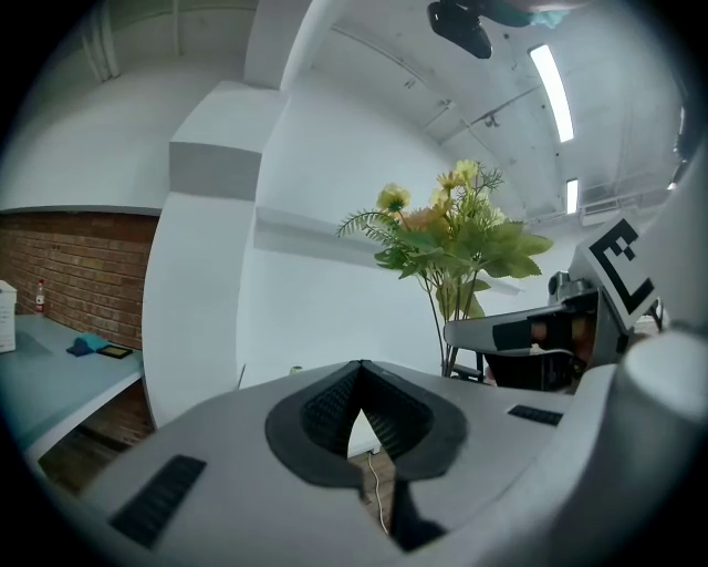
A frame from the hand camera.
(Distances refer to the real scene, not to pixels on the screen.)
How far would I have to move to get from the point at (340, 392) to the point at (388, 368) in a straight line? Answer: ~3.2 cm.
Estimate the distance that separates the point at (391, 391) and the point at (329, 402). Answer: ~3.0 cm.
What distance is the point at (329, 402) from the camera at? Answer: ~6.8 cm.
Of the point at (324, 403) and the point at (388, 368), which is a longer way from the camera? Answer: The point at (388, 368).
Estimate depth: the point at (340, 392). Answer: ~7.6 cm.
what depth is the point at (391, 391) at Answer: ~7.1 cm.
How far is the point at (267, 393) away from the point at (324, 403)? Answer: ~2.6 cm.
